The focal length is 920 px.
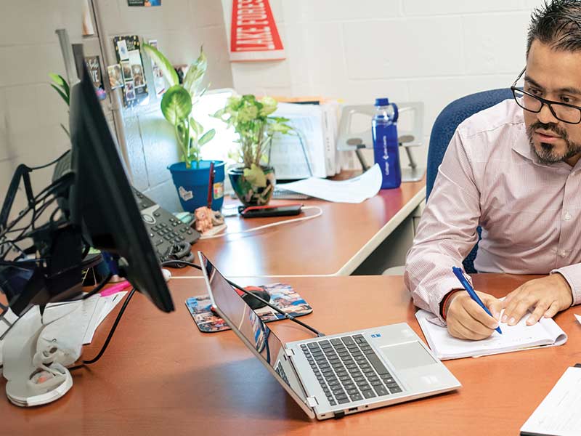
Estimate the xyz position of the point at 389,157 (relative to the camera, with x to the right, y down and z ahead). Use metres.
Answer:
(0.30, -0.18, 2.81)

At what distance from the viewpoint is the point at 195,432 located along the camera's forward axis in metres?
1.23

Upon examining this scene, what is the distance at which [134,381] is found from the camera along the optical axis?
1417 mm

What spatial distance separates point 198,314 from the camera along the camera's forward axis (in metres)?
1.71

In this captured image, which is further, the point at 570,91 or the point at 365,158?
the point at 365,158

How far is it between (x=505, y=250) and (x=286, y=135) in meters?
1.08

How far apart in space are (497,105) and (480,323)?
73 cm

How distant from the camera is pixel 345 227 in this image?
2.36 m

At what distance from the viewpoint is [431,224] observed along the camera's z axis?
1.91m

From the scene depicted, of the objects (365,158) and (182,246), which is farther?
(365,158)

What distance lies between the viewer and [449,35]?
3.27m

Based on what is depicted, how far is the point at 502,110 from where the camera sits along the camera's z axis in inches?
77.8

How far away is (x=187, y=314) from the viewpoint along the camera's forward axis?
5.66ft

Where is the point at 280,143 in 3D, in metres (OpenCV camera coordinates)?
(-0.03, -0.24, 2.96)

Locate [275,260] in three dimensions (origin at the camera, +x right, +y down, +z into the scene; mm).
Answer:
(-33, 96, 2079)

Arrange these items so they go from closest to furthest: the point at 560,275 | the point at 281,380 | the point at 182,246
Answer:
the point at 281,380
the point at 560,275
the point at 182,246

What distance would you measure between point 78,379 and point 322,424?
0.44 meters

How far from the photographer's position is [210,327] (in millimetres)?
1629

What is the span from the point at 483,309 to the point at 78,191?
0.65 metres

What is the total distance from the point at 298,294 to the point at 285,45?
1814 mm

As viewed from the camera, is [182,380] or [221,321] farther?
[221,321]

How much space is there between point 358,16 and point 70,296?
1.89m

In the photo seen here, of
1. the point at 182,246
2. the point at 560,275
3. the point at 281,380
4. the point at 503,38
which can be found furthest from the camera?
the point at 503,38
